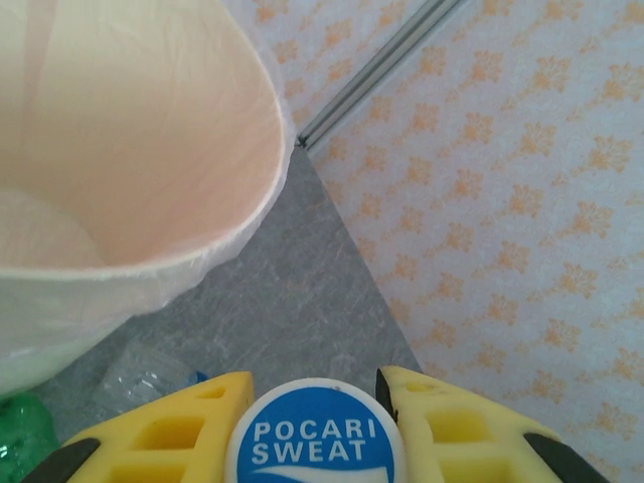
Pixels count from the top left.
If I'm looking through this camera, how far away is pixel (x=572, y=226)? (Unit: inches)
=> 23.1
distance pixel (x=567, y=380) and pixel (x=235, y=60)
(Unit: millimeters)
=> 678
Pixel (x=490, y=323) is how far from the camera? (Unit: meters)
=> 0.689
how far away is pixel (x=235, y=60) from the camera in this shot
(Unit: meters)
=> 0.244
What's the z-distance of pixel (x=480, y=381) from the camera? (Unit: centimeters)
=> 71.6
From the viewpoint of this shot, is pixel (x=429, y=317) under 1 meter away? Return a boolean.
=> true
